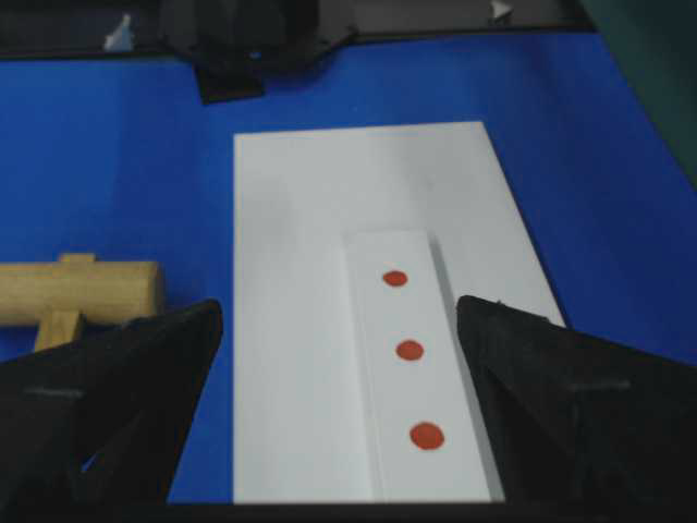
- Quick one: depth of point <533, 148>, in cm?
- approx. 58.4 cm
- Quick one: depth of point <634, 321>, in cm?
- approx. 46.0 cm
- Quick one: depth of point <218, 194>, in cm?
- approx. 54.9 cm
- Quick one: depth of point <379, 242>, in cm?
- approx. 49.8 cm
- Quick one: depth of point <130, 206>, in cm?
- approx. 54.2 cm
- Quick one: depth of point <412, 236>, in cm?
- approx. 50.1 cm
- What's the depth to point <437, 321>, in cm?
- approx. 44.9 cm
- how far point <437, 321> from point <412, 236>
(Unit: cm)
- approx. 7.7 cm
